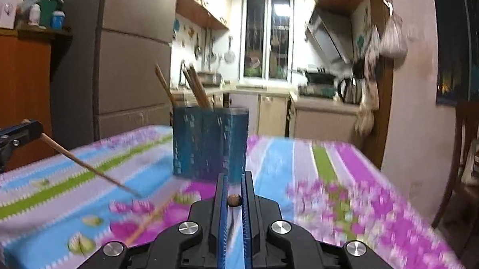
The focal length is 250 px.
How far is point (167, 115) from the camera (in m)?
1.402
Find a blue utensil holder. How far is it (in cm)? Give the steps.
Pixel: (210, 139)
Opposite edges: (173, 142), (246, 144)
Apparent span = √((246 - 173)² + (144 - 142)²) = 73 px
Physical span ≈ 13.9 cm
Distance = focal length · physical span / apparent span = 250 · 13.9 / 73 = 47.6 cm
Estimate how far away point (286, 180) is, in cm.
46.8
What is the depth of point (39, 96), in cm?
80.1
